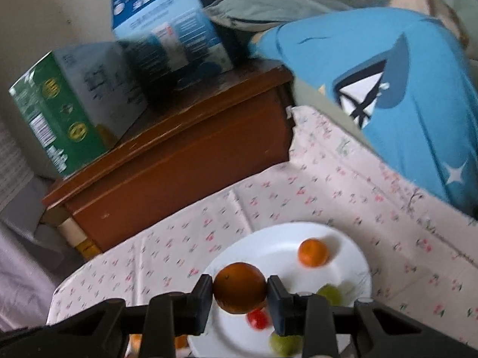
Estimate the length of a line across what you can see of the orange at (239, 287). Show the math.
Real size ~ 2.7 cm
Opposite edges: (239, 262), (239, 314)
Size in the image = 314 - 262 = 52 px
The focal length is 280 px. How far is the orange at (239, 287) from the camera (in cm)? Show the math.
Distance from the camera = focal length * real size / size in the image = 280 * 2.7 / 52 = 14.5 cm
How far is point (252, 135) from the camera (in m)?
0.463
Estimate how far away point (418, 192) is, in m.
0.214
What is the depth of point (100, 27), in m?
0.607
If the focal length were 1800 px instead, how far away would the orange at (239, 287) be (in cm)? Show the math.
Distance from the camera = focal length * real size / size in the image = 1800 * 2.7 / 52 = 93.5 cm
